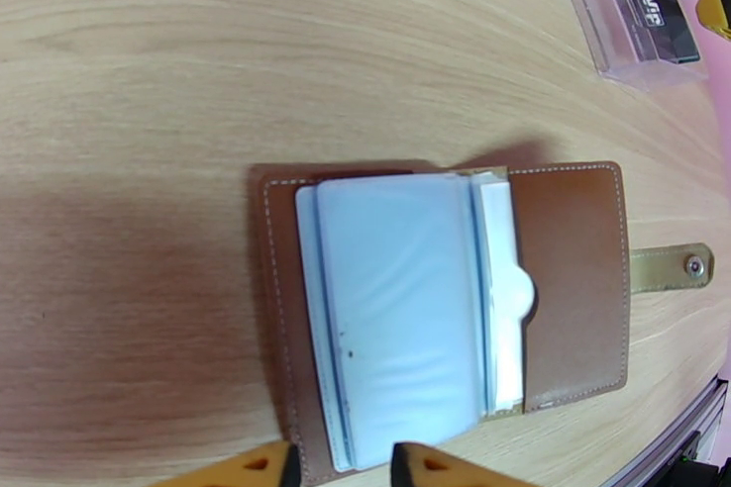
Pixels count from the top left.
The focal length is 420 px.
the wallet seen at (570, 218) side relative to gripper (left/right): Right
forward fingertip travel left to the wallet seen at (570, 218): 8 centimeters
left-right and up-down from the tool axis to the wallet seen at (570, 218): 9 centimeters right, then 3 centimeters up
